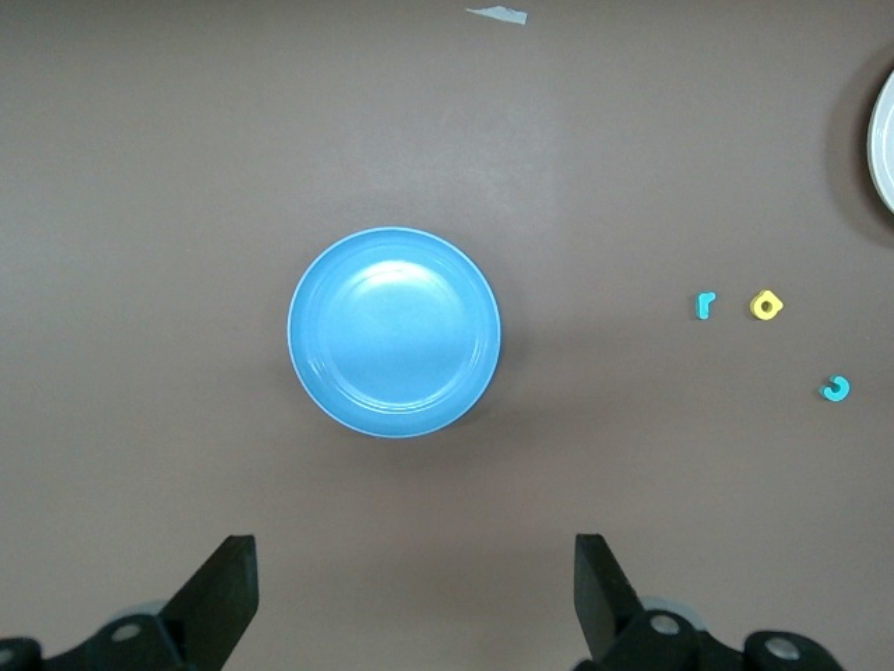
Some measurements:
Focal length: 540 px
**Let's figure out how wide the blue plate located at 393,313 is. Answer in a sentence.**
The blue plate located at 393,313 measures 197 millimeters across.

**I'd like the distance from the camera to the blue plate located at 393,313. Answer in a sentence.**
The blue plate located at 393,313 has a depth from the camera of 521 millimeters.

